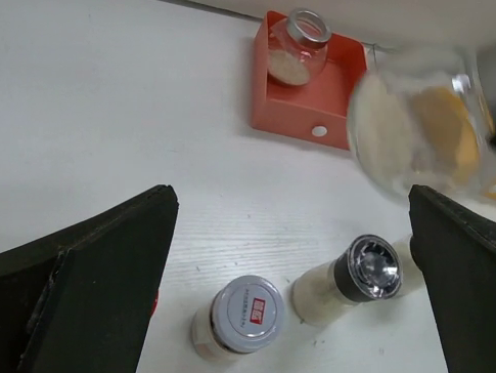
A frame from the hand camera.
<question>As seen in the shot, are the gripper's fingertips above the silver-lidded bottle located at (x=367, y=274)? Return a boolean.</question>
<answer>True.</answer>
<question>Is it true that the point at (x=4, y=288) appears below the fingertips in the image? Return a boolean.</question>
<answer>True.</answer>
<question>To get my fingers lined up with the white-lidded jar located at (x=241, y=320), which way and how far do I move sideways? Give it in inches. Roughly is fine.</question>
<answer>I'd say 2 in left.</answer>
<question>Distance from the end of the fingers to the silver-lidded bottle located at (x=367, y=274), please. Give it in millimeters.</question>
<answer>Roughly 245 mm.</answer>
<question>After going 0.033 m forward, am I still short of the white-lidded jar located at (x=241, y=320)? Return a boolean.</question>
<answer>false</answer>
